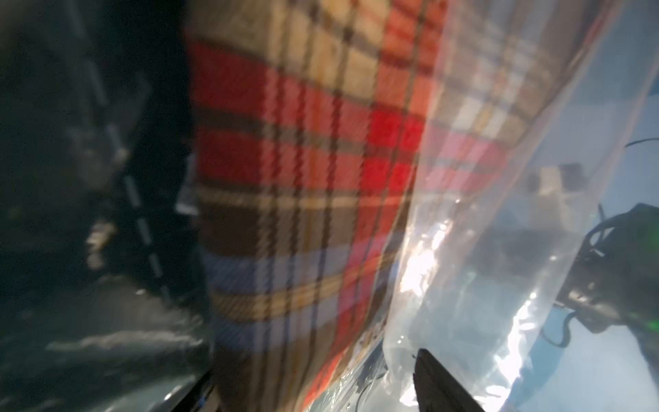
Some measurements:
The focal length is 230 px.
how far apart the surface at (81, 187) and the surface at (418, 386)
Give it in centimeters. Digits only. 11.0
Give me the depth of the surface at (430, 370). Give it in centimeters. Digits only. 8.2
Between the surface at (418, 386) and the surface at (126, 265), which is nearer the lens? surface at (126, 265)
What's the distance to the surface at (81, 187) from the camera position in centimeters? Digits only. 3.8
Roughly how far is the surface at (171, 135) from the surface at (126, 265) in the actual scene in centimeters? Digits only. 2.7
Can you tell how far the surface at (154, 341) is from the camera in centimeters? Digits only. 6.1
